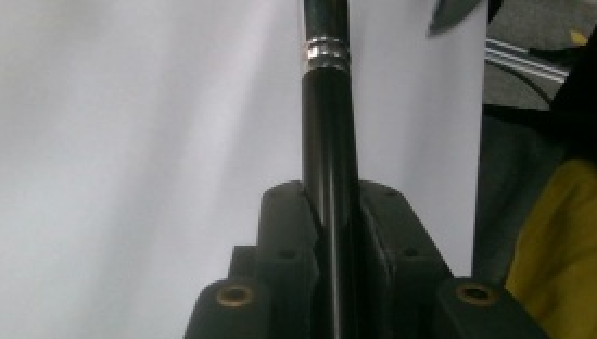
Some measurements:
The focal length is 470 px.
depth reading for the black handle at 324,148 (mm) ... 93
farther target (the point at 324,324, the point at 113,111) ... point at 113,111
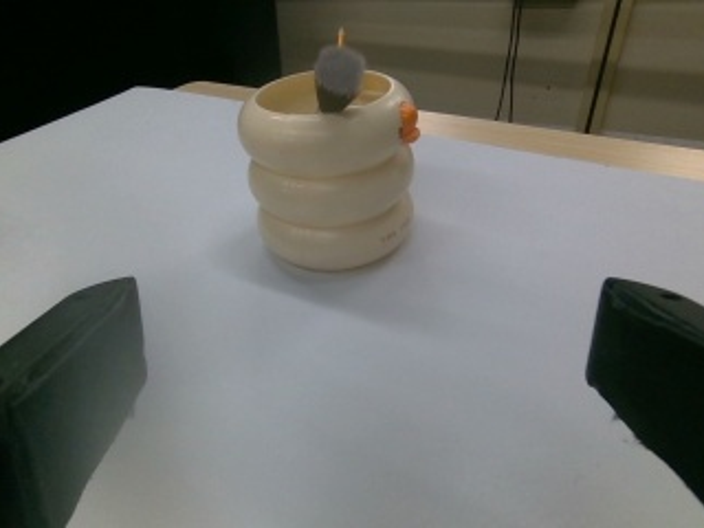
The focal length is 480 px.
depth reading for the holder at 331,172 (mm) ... 252
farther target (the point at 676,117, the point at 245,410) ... point at 676,117
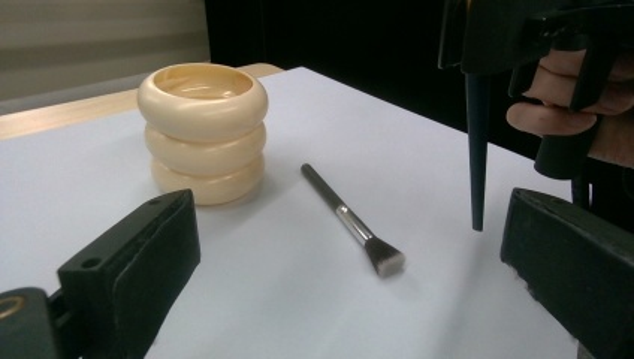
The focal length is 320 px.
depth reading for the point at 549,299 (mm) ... 76
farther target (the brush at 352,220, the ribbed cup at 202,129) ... brush
